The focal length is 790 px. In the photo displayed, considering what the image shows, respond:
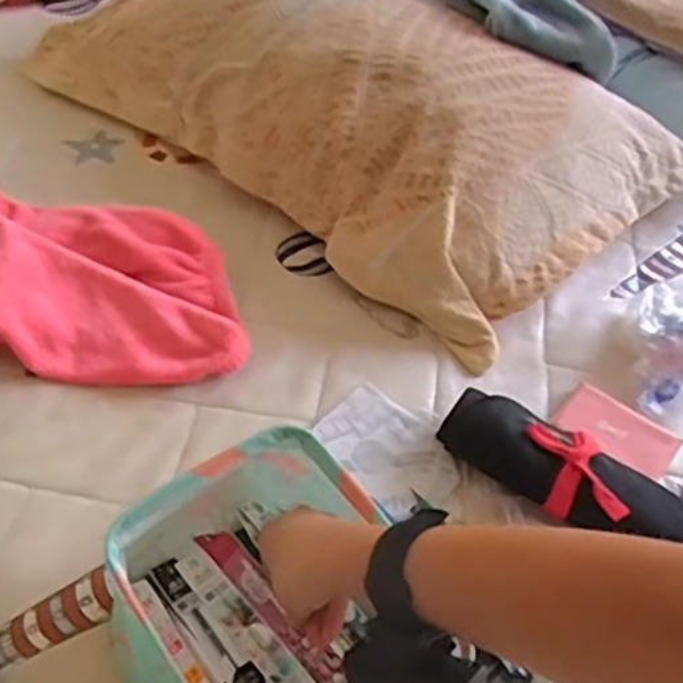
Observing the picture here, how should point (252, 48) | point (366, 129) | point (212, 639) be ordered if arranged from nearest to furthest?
point (212, 639), point (366, 129), point (252, 48)

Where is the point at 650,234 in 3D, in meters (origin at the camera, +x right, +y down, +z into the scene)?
(0.358, -0.124, 0.925)

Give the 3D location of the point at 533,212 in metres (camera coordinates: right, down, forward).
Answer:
(0.189, -0.128, 0.783)

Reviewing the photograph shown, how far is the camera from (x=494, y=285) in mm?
765

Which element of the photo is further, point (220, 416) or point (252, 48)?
point (252, 48)

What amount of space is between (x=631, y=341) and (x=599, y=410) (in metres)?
0.092

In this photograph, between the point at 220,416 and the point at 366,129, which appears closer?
the point at 220,416

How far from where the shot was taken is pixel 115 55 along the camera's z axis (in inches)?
36.74

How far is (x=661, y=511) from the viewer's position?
638 mm

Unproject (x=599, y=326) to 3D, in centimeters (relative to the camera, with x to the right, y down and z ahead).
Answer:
(26.0, -1.5, 80.3)

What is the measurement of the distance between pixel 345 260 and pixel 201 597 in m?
0.357

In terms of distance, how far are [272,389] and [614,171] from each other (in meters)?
0.435

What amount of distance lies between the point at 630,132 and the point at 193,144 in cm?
48.8

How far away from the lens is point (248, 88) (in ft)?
2.825

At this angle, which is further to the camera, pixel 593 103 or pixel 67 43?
pixel 67 43

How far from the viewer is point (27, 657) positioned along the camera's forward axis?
1.801 feet

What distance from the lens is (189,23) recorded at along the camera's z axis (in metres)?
0.910

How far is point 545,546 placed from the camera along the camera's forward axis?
1.140 ft

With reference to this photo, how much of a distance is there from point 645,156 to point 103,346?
24.09 inches

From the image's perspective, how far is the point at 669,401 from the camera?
0.741 metres

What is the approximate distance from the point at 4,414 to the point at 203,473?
0.247 meters

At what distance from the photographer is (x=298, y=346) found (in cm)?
76.8

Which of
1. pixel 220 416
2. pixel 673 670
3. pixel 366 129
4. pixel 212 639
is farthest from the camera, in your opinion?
pixel 366 129
